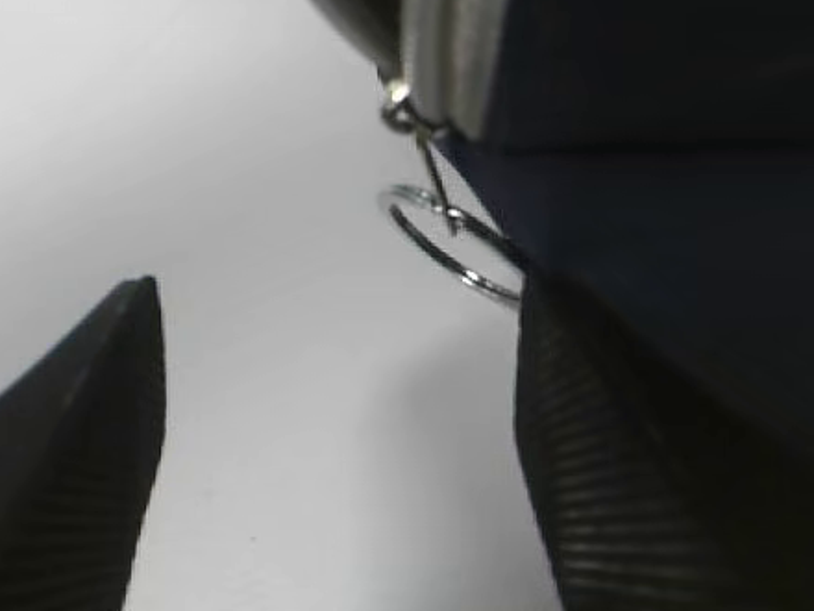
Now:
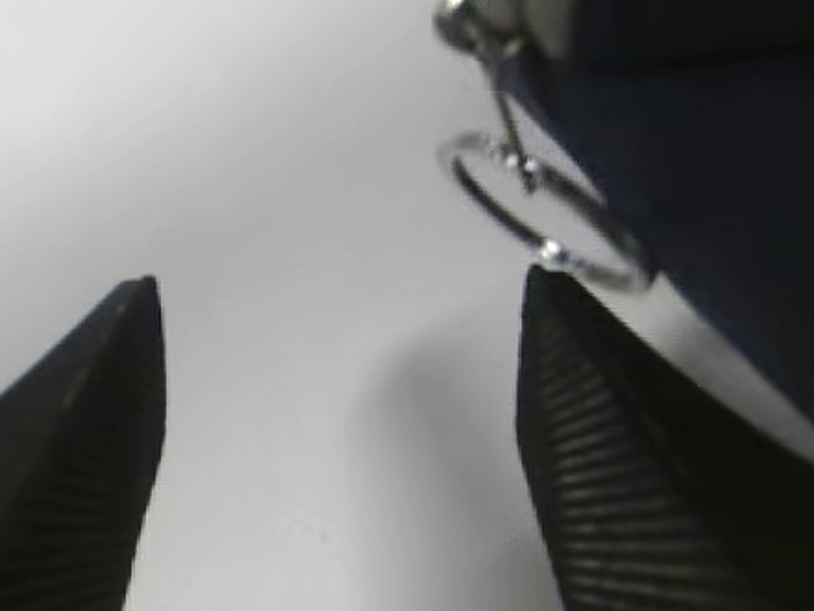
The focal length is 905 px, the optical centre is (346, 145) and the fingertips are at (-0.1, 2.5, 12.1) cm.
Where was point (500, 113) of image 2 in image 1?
[430, 174]
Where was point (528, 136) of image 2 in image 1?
[451, 191]
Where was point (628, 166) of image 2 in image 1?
[537, 220]
